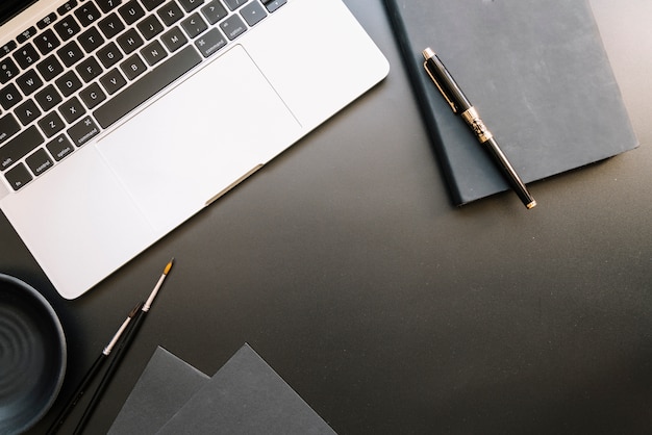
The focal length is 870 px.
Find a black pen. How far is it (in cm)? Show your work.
Location: (473, 122)
Edge pixels: (423, 51), (533, 205)
Size in pixels = √((533 − 423)² + (205 − 51)²) = 189 px
Actual size ≈ 13.4 cm
Distance from the camera = focal length × actual size ÷ size in pixels = 870 × 13.4 ÷ 189 = 61.7 cm
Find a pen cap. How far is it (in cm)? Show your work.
Location: (445, 82)
Edge pixels: (424, 50), (464, 110)
Size in pixels = √((464 − 424)² + (110 − 50)²) = 72 px
Actual size ≈ 5.1 cm
Distance from the camera = focal length × actual size ÷ size in pixels = 870 × 5.1 ÷ 72 = 61.6 cm
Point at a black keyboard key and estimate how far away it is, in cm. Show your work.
Location: (147, 86)
Edge pixels: (98, 121), (196, 52)
Size in pixels = √((196 − 98)² + (121 − 52)²) = 120 px
Actual size ≈ 8.5 cm
Distance from the camera = focal length × actual size ÷ size in pixels = 870 × 8.5 ÷ 120 = 61.6 cm
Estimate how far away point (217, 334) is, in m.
0.628
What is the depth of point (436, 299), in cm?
62.7
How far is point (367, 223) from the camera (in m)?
0.632
